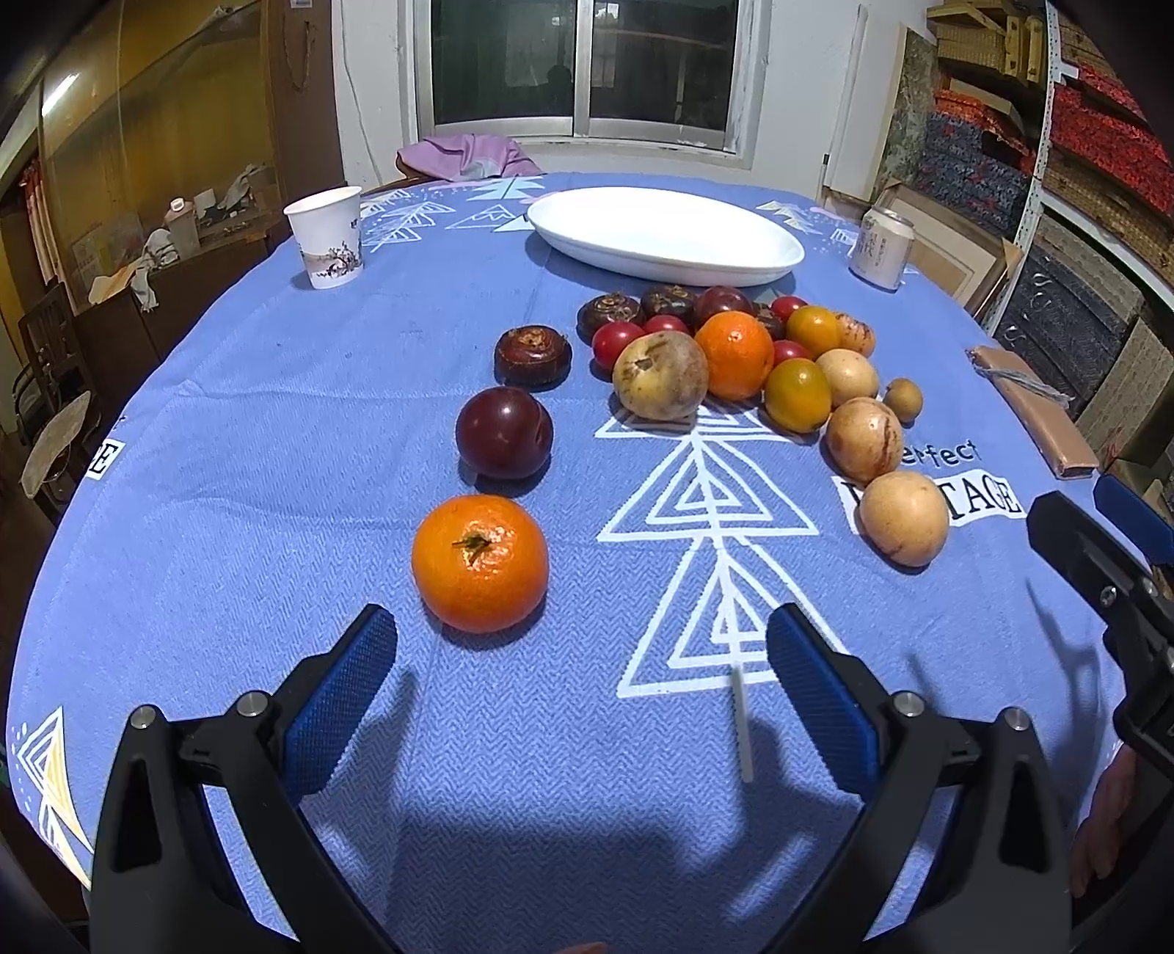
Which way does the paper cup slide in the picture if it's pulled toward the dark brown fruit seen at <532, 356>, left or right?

Right.

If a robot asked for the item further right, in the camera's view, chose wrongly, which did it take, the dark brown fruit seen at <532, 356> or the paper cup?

The paper cup.

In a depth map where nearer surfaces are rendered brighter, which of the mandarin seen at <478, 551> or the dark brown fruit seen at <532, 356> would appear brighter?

The mandarin.

